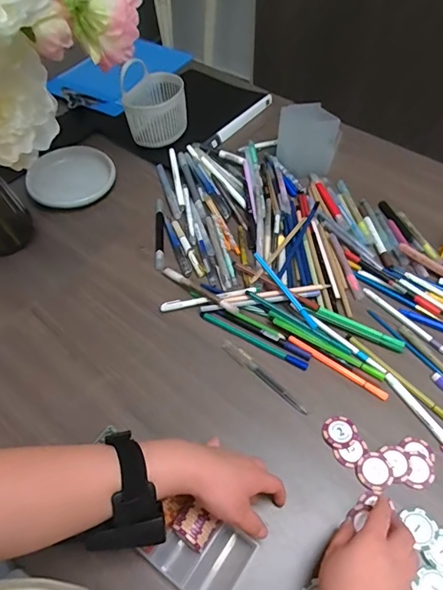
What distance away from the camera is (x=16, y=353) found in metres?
0.575

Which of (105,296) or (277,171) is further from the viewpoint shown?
(277,171)

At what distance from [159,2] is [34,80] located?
1.578 meters

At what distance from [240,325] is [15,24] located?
0.411m

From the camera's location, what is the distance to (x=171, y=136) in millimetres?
832

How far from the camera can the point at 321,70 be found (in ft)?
4.683

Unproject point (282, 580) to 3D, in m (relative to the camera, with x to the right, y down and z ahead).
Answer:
(0.062, 0.289, 0.433)

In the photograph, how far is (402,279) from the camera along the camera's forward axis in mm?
634

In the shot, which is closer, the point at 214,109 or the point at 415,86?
the point at 214,109

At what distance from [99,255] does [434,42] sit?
4.545 ft

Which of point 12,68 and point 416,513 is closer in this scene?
point 12,68

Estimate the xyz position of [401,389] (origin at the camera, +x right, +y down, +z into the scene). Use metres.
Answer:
(0.226, 0.119, 0.538)

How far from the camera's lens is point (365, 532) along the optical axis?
38.5cm

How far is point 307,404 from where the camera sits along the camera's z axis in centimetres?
53.2

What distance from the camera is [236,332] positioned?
1.940 feet

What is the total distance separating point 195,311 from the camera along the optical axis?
0.612m

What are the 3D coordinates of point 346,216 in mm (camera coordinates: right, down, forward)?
(208, -131, 711)

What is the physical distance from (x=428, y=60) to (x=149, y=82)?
3.605 ft

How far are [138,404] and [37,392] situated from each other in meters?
0.127

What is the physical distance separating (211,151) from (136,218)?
20.6 centimetres

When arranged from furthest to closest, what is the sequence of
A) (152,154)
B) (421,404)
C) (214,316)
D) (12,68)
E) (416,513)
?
1. (152,154)
2. (214,316)
3. (421,404)
4. (416,513)
5. (12,68)

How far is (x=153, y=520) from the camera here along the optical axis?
375 millimetres

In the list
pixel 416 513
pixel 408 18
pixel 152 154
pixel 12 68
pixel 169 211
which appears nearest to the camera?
pixel 12 68
